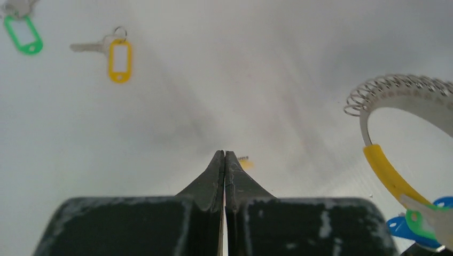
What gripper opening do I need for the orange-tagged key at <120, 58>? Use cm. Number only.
2.3
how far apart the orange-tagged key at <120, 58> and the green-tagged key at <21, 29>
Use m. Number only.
0.102
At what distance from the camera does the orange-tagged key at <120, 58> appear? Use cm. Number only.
24.5
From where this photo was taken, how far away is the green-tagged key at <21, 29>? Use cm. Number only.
23.5
